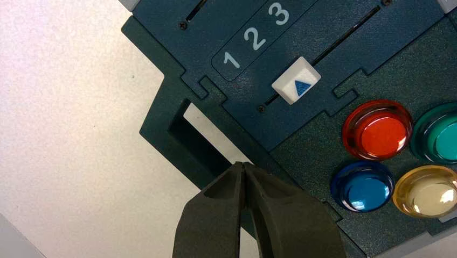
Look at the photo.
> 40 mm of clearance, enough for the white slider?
yes
